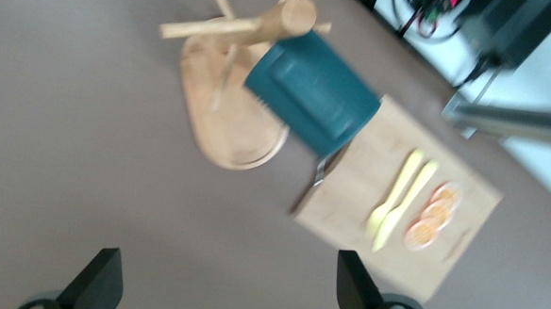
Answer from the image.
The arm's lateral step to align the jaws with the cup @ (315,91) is six centimetres to the right.
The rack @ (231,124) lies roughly thirty-seven centimetres from the fingertips.
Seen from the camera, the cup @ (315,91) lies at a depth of twenty-eight centimetres.
